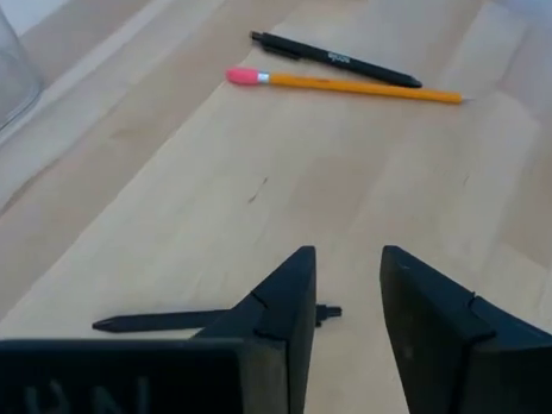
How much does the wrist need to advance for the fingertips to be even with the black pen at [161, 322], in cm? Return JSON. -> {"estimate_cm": 9.1}
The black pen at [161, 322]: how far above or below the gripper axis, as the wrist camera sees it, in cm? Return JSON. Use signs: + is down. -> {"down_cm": 8.7}
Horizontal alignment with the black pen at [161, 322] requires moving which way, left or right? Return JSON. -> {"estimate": "left"}
